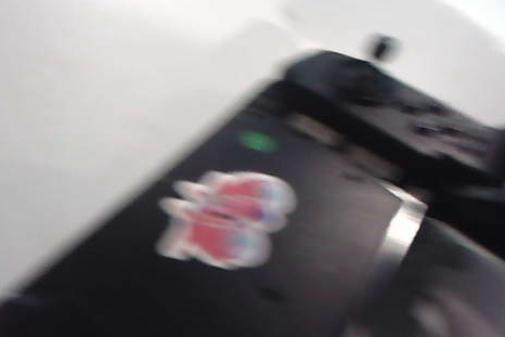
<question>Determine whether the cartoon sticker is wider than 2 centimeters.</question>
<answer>Yep</answer>
